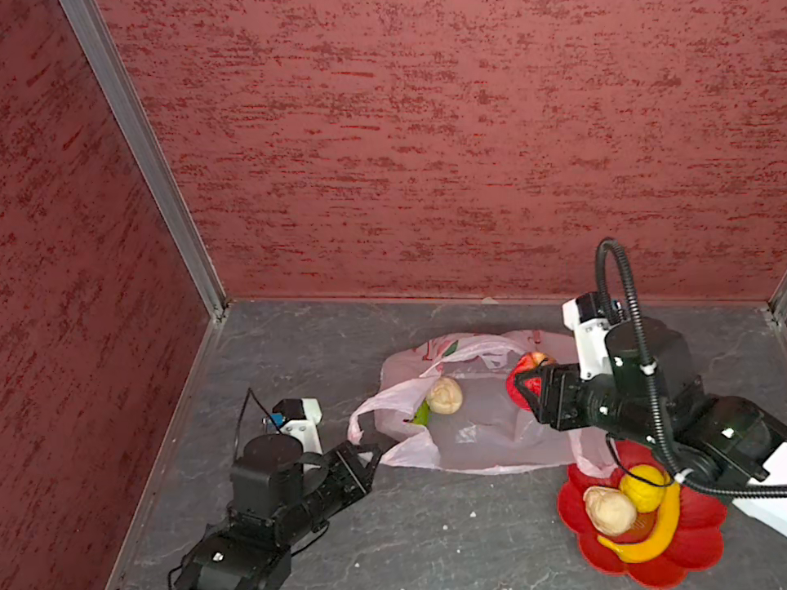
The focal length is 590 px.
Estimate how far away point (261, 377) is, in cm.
111.0
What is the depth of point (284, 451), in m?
0.588
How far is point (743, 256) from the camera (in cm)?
118.3
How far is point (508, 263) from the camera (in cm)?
118.6
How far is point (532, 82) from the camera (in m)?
0.901
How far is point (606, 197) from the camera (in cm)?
107.0
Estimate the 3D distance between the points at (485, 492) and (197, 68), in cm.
79.4
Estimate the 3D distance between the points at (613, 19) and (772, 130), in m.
0.349
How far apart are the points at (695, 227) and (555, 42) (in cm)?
45.1
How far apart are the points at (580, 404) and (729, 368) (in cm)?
64.4
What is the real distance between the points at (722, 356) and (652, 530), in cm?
42.2
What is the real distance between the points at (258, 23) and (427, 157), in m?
0.311
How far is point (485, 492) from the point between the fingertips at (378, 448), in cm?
25.6
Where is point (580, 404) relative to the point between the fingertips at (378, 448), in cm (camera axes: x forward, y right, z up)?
-15.3, 23.9, 7.0
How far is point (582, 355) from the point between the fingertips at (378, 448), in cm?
30.9
